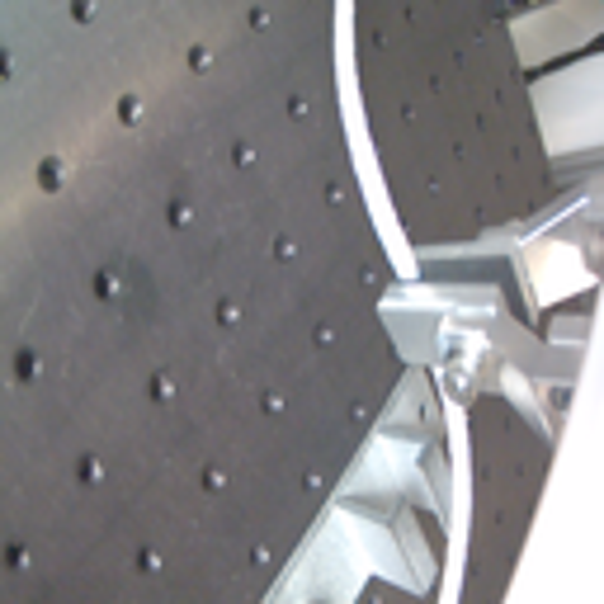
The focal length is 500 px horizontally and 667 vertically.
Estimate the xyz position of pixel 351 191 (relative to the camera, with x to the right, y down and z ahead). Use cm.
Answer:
(1.7, -2.9, 16.4)

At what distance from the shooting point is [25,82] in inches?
4.12

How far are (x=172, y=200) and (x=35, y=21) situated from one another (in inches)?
1.96

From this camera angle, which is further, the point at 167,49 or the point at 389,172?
the point at 389,172

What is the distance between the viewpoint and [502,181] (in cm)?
22.5

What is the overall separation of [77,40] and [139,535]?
0.095 meters

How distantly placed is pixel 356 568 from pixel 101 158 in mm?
120

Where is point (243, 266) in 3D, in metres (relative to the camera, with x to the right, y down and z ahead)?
(-0.016, -0.008, 0.141)

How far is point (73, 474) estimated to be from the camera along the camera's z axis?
0.108m

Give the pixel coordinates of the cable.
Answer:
(356, 120)

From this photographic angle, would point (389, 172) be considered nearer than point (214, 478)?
No

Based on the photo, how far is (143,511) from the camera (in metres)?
0.117

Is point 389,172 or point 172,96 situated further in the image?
point 389,172

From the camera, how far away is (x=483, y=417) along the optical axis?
0.209 m

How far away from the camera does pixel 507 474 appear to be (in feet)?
0.721

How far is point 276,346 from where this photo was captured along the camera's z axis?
0.472 ft

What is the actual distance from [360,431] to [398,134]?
82 mm

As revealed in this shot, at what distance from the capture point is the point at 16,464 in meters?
0.100
